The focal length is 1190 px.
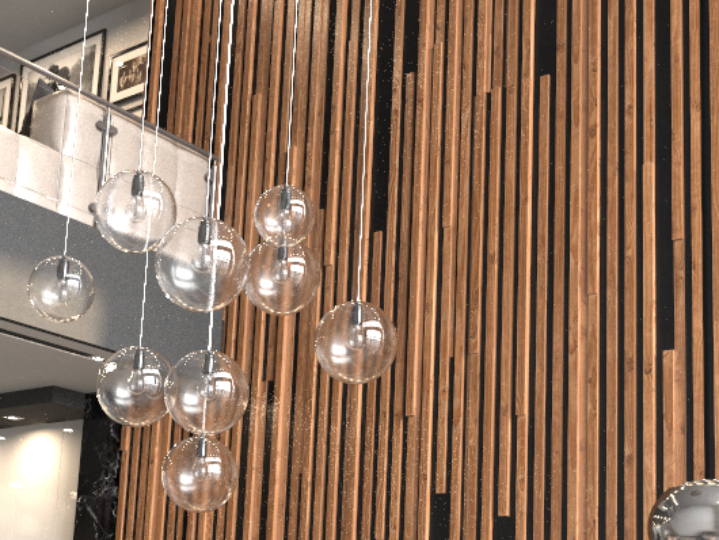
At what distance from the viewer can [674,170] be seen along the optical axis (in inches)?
209

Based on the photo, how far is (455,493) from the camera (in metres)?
5.50

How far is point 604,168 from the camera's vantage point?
5557 millimetres

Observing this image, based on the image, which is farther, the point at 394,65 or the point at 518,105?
the point at 394,65

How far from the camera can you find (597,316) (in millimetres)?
5341

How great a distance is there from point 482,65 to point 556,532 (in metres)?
2.35

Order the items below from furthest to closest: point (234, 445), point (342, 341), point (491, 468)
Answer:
point (234, 445)
point (491, 468)
point (342, 341)

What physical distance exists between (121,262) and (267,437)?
1.21m

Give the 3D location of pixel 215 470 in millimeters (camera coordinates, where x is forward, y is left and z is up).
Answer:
(3525, 435, -602)

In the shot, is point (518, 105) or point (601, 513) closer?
point (601, 513)

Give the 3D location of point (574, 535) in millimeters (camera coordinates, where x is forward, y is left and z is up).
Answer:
(5083, -921, -1137)

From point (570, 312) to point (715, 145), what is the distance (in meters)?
0.91

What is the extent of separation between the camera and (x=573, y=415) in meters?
5.25

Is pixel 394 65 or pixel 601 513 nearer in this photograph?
pixel 601 513

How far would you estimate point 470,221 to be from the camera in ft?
19.4

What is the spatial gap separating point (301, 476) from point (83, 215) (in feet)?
5.79

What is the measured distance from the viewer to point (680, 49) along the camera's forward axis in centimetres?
548

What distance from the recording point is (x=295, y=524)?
19.7ft

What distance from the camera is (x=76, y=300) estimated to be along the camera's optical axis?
323cm

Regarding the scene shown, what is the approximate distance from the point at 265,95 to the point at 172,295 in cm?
425

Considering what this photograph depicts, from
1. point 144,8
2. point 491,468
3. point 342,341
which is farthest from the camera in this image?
point 144,8

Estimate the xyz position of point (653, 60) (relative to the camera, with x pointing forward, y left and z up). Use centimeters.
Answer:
(555, -129, 91)

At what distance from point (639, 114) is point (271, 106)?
2232mm
